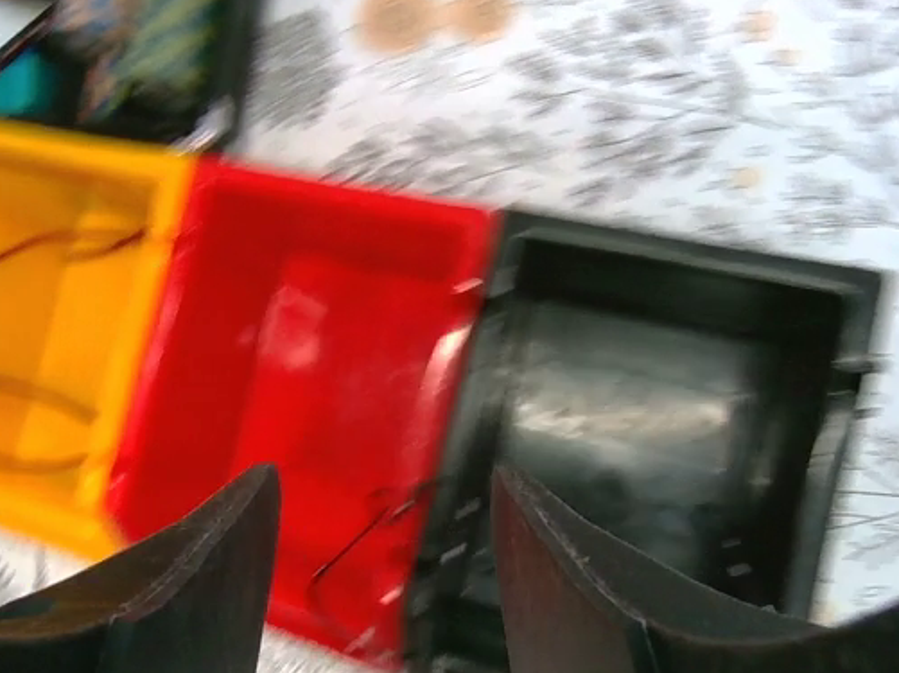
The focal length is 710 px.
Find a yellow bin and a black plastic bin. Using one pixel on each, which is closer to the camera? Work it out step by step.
Yellow bin: at (43, 257), depth ≈ 35.5 cm
Black plastic bin: at (670, 381), depth ≈ 29.0 cm
Comparison: 29.0 < 35.5
Answer: black plastic bin
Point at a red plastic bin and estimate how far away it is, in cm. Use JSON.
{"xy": [320, 309], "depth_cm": 33.4}
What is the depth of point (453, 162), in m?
0.327
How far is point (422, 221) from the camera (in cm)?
24.7
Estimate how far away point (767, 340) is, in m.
0.277
